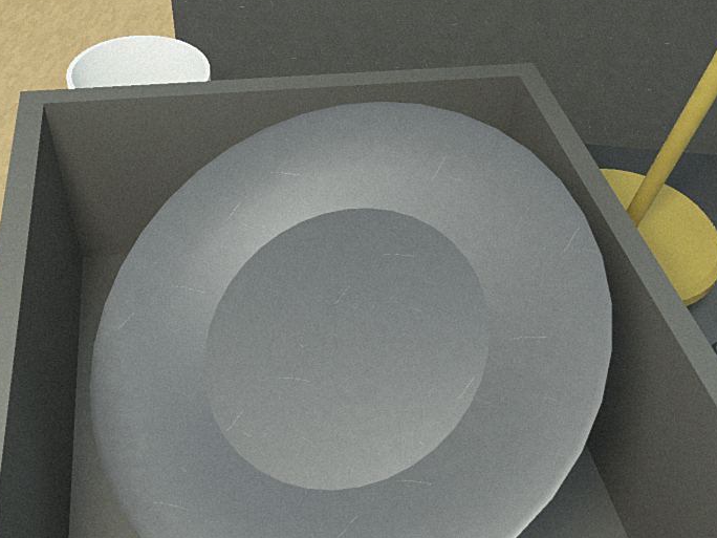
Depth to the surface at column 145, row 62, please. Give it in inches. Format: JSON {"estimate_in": 22.9}
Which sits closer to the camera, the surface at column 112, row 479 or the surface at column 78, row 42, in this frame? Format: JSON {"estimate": "surface at column 112, row 479"}
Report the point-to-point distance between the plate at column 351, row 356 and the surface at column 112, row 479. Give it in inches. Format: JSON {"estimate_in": 4.3}
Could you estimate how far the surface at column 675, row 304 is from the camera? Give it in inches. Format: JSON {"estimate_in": 14.5}
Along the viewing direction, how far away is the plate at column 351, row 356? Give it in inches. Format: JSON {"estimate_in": 13.6}
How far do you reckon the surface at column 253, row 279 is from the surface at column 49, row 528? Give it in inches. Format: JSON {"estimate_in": 5.5}
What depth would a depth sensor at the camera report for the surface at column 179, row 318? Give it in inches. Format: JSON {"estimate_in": 14.7}
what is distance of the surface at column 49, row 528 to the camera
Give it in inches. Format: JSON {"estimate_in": 14.1}
